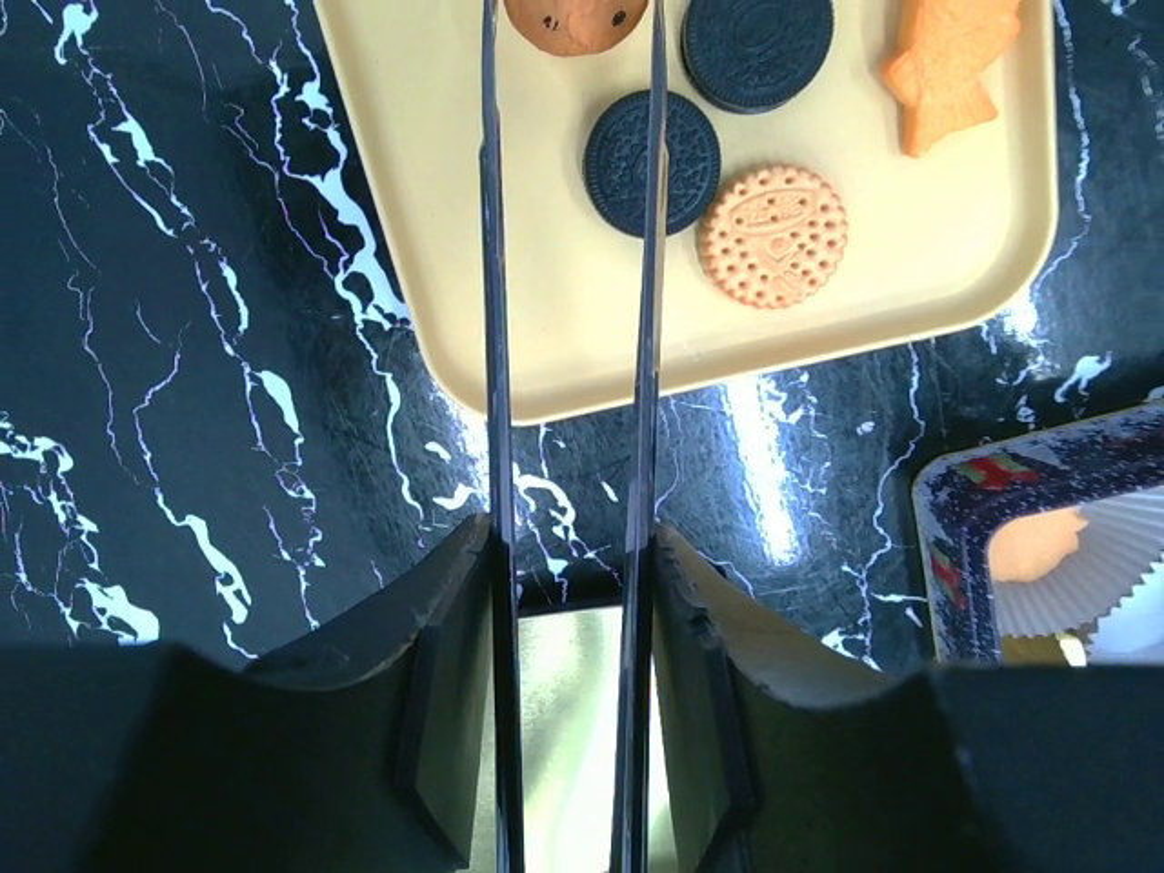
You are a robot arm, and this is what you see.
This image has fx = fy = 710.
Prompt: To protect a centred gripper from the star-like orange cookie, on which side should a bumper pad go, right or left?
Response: Right.

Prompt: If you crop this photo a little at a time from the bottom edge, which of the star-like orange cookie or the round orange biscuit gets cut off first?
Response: The round orange biscuit.

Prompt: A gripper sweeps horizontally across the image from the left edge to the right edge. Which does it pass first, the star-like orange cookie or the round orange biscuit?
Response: The round orange biscuit.

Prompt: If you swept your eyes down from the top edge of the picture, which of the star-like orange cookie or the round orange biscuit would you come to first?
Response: The star-like orange cookie.

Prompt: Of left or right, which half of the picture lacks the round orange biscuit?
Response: Left.

